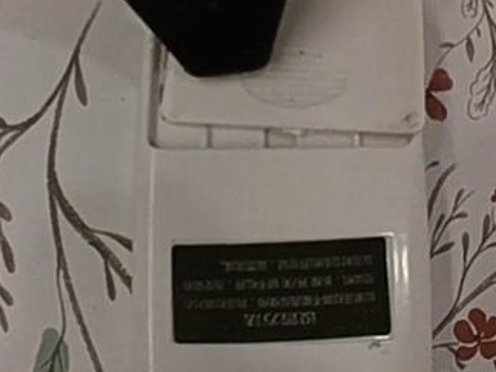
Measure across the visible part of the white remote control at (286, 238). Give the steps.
Physical span ≈ 5.0 cm
Endpoints: (138, 238), (424, 238)
Span in pixels = 424 - 138 = 286 px
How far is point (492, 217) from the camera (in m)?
0.113
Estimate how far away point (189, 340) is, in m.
0.082
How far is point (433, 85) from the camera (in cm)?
12.0
